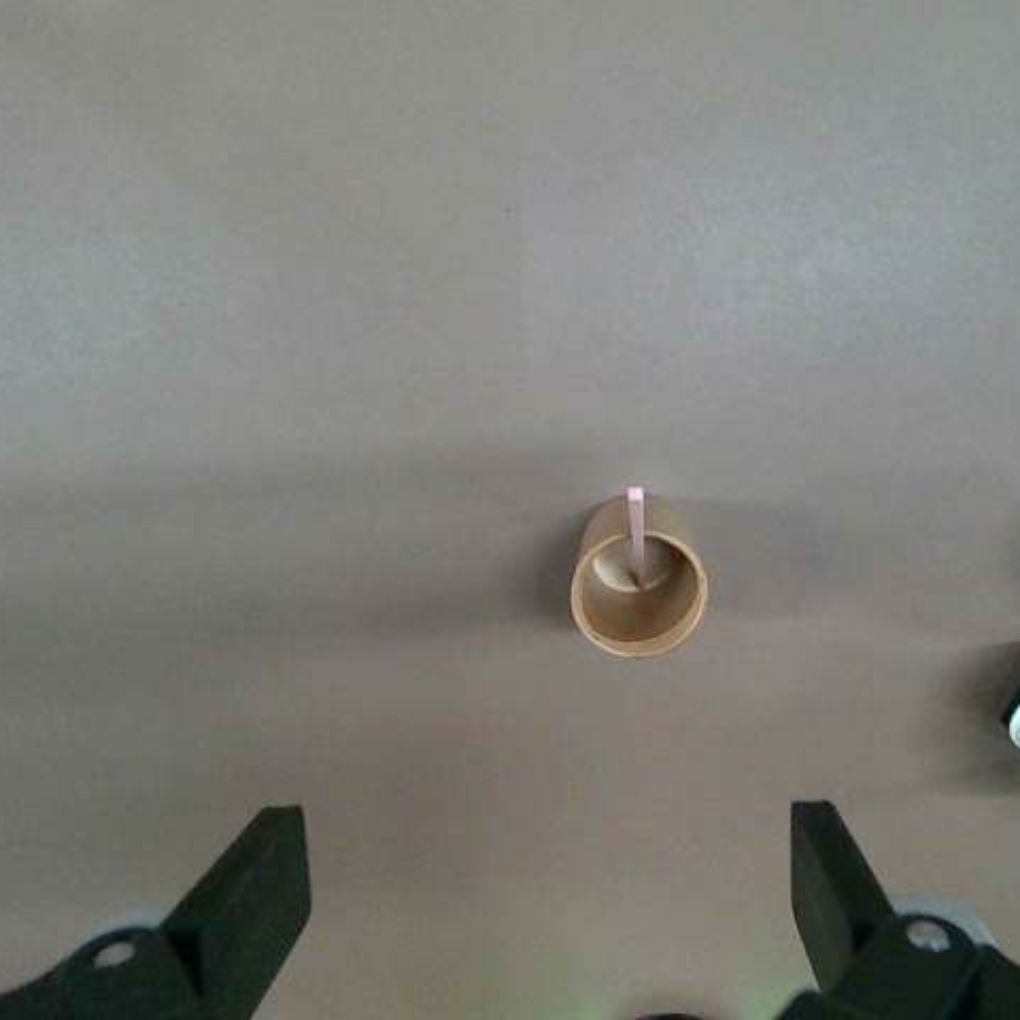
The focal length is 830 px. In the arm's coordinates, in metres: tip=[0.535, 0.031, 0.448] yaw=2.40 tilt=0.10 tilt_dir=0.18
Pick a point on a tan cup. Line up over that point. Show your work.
Tan cup: at (632, 621)
Where the gripper would land: (622, 475)
Gap right in the picture ≈ 0.008 m
Gap up in the picture ≈ -0.094 m
Picture right, in the arm's axes = (cos(yaw), sin(yaw)) = (cos(2.40), sin(2.40)) = (-0.737, 0.675)
Picture up, in the arm's axes = (-sin(yaw), cos(yaw)) = (-0.675, -0.737)
Move = gap right × picture right + gap up × picture up = 0.008 × (-0.737, 0.675) + (-0.094) × (-0.675, -0.737) = (0.058, 0.075) m
Target = tip + move = (0.535, 0.031) + (0.058, 0.075) = (0.593, 0.106) m
Distance to move = √(0.058² + 0.075²) = 0.095 m
Already lined up (within 0.02 m)? 0.095 ≥ 0.02, so no
